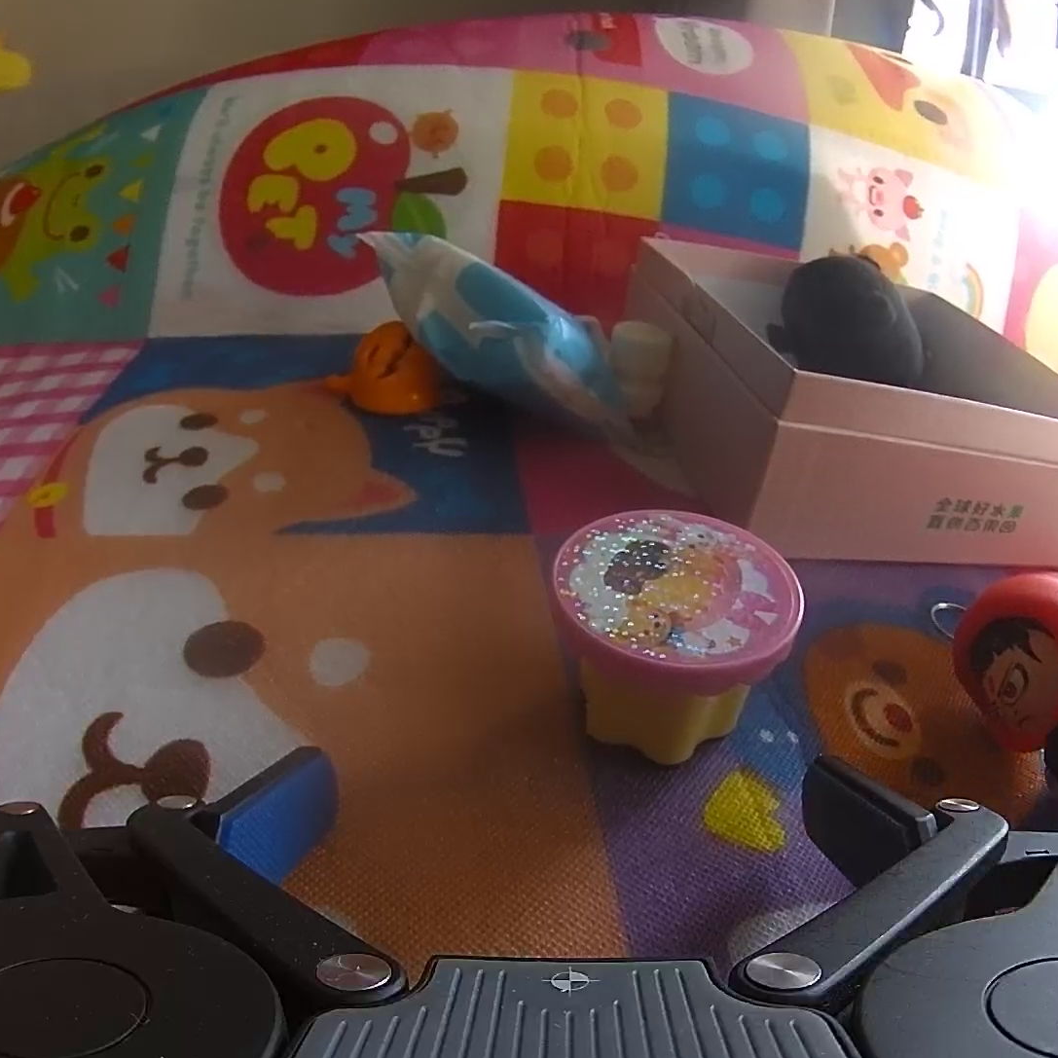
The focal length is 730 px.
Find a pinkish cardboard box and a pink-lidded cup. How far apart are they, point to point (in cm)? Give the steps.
Pinkish cardboard box: pixel (989, 466), depth ≈ 22.9 cm
Pink-lidded cup: pixel (674, 611), depth ≈ 14.8 cm
Offset across the image ≈ 14.0 cm
Depth offset = 22.9 - 14.8 = 8.1 cm
Total distance = sqrt(offset across the image^2 + depth offset^2) = sqrt(14.0^2 + 8.1^2) = 16.2 cm
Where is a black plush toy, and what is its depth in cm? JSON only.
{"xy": [848, 321], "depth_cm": 32.2}
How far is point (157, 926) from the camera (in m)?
0.061
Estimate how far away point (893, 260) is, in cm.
43.6
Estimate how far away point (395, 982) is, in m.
0.061
